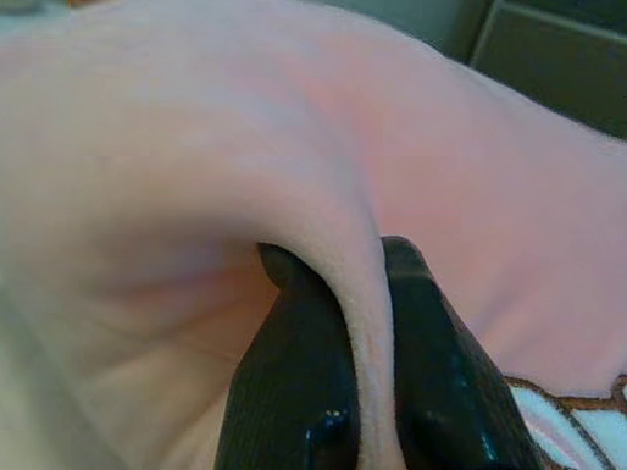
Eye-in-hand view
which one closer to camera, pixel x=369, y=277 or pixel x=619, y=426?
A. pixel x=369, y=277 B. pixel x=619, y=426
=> A.
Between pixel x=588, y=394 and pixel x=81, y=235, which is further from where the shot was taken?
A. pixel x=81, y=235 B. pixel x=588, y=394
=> B.
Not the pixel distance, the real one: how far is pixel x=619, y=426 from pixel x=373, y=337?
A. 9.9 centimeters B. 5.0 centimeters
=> A.
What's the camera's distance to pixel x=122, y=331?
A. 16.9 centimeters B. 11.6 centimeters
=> B.
